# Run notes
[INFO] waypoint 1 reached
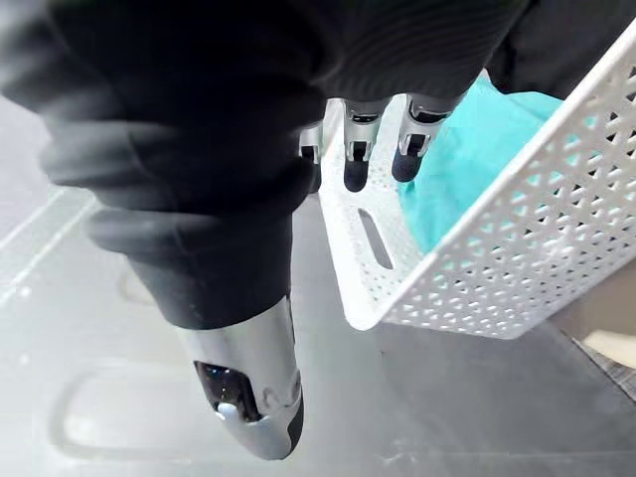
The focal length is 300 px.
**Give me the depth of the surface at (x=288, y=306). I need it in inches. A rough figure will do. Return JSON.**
{"estimate_in": 3}

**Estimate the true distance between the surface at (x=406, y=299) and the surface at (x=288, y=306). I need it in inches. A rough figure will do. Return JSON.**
{"estimate_in": 6}

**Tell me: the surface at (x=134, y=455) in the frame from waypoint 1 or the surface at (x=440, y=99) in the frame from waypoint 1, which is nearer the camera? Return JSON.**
{"estimate": "surface at (x=440, y=99) in the frame from waypoint 1"}

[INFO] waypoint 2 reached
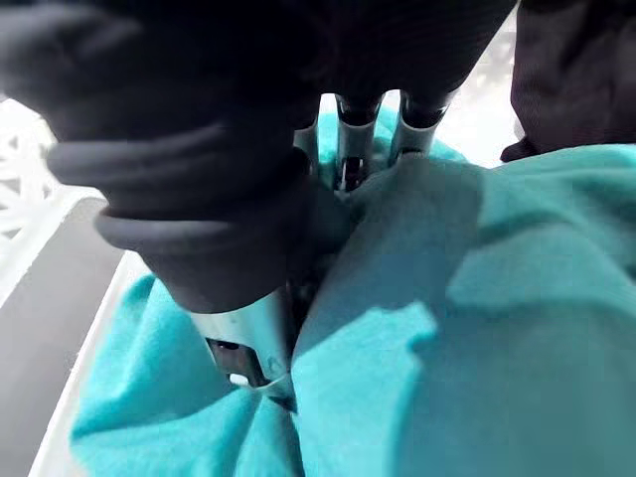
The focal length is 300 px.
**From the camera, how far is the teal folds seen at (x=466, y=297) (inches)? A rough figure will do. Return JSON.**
{"estimate_in": 3}

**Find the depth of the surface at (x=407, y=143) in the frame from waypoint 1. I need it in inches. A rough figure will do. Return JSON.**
{"estimate_in": 6}

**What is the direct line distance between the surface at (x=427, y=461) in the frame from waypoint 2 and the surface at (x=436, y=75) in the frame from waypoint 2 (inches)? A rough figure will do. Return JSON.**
{"estimate_in": 3}

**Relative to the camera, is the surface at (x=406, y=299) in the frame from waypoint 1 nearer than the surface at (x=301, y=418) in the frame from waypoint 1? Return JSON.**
{"estimate": false}

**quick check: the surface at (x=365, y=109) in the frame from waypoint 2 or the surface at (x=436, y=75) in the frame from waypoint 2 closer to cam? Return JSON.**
{"estimate": "surface at (x=436, y=75) in the frame from waypoint 2"}

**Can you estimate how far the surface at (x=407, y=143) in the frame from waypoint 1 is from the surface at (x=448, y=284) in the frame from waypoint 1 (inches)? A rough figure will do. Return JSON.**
{"estimate_in": 4}

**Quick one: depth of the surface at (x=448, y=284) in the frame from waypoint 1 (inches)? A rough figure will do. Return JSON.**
{"estimate_in": 7}

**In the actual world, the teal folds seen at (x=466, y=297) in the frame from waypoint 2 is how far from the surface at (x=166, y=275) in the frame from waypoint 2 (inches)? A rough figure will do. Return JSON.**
{"estimate_in": 3}

